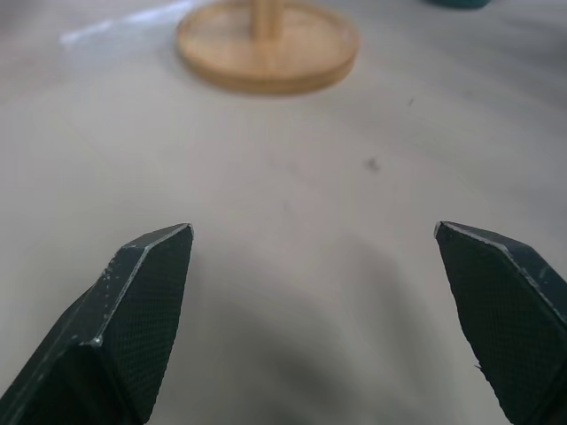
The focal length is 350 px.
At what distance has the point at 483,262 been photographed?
0.255 ft

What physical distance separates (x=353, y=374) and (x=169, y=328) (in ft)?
0.188

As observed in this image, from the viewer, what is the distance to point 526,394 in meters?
0.064

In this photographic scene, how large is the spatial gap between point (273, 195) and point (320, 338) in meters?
0.065

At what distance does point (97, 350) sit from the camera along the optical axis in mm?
56

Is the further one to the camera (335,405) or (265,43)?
(265,43)

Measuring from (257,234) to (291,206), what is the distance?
0.82 inches

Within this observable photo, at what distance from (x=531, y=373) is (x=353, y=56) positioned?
0.691 feet

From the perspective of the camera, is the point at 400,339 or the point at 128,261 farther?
the point at 400,339

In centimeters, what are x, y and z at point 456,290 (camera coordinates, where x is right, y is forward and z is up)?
(4.5, 9.1, -2.0)

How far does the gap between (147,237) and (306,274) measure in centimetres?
6.2

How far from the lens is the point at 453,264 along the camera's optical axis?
92 millimetres

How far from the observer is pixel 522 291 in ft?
0.215

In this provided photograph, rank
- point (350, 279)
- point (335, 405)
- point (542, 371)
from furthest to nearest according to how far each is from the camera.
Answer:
point (350, 279) → point (335, 405) → point (542, 371)

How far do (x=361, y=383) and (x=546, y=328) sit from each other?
2.24 inches

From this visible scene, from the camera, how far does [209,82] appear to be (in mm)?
214

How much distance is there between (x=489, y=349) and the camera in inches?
3.01

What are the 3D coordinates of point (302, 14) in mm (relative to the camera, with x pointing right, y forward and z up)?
(14, 260, 149)

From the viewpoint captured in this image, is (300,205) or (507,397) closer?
(507,397)

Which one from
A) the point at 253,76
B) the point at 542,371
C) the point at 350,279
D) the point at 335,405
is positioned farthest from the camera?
the point at 253,76

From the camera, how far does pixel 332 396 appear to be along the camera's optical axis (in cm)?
10.0

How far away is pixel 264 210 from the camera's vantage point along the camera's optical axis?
5.78 inches

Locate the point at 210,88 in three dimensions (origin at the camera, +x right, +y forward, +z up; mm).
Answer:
(-44, 210, 75)
